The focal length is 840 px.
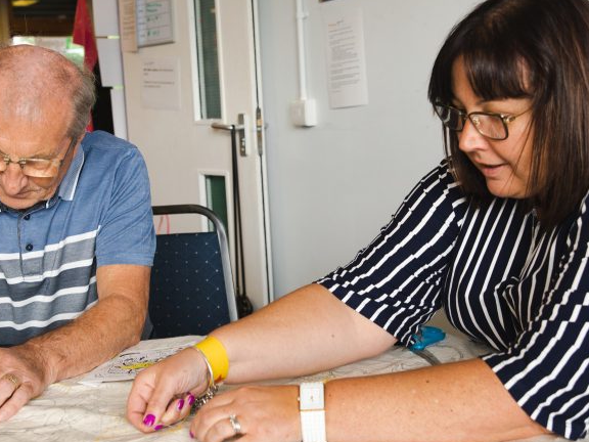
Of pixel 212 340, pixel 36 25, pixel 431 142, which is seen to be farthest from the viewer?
pixel 36 25

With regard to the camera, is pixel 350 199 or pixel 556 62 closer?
pixel 556 62

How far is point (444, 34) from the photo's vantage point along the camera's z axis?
3.06 metres

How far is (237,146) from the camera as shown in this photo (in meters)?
3.81

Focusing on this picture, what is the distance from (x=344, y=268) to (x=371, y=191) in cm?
190

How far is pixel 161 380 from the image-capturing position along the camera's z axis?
49.7 inches

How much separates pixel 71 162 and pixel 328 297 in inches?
28.0

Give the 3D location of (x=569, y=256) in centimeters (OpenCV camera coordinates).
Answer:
(39, 5, 119)

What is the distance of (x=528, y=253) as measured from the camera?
1.41 metres

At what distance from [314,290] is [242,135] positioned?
2317 millimetres

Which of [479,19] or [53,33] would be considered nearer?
[479,19]

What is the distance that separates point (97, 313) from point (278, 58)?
2355 mm

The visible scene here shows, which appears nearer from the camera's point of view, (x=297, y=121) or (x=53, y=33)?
(x=297, y=121)

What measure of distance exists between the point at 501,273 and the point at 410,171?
1.82 m

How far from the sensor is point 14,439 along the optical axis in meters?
1.20

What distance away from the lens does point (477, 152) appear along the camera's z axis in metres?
1.32

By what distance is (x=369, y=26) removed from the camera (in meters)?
3.36

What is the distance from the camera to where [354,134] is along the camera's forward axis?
3.49 meters

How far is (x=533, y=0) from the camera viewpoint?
1.24 metres

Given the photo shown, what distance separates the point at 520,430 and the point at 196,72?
10.4 ft

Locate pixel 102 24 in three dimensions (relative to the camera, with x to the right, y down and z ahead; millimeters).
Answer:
(-1026, -1052, 4524)

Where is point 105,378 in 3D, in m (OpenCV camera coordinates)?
(-0.33, 0.27, 1.45)

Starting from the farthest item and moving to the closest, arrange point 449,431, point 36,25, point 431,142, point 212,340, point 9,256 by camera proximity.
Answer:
point 36,25, point 431,142, point 9,256, point 212,340, point 449,431
